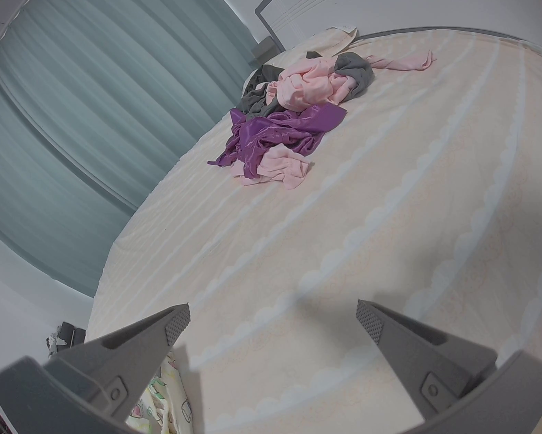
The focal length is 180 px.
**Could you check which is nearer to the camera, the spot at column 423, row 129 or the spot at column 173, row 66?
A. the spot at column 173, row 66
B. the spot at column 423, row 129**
B. the spot at column 423, row 129

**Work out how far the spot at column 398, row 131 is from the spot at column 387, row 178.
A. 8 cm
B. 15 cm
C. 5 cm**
A. 8 cm

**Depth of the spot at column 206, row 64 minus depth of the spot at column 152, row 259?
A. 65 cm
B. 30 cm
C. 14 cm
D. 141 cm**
A. 65 cm

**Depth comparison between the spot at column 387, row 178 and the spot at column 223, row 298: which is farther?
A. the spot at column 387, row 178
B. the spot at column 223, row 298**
B. the spot at column 223, row 298

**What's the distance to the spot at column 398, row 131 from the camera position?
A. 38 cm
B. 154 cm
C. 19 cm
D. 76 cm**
C. 19 cm

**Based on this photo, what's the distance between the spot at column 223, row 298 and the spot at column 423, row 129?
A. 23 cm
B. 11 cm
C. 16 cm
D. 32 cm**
D. 32 cm

